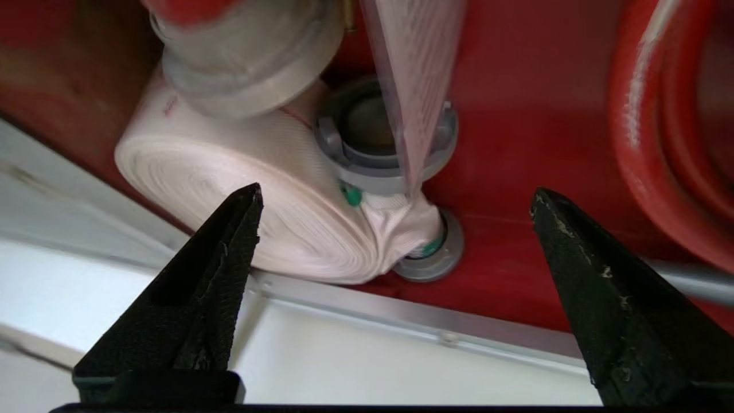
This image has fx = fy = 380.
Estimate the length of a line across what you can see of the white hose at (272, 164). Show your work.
Actual span ≈ 29.5 cm
Endpoints: (148, 88), (410, 250)
Apparent span = √((410 − 148)² + (250 − 88)²) = 308 px
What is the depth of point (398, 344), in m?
0.433
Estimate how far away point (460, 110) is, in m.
0.333
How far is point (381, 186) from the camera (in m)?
0.273
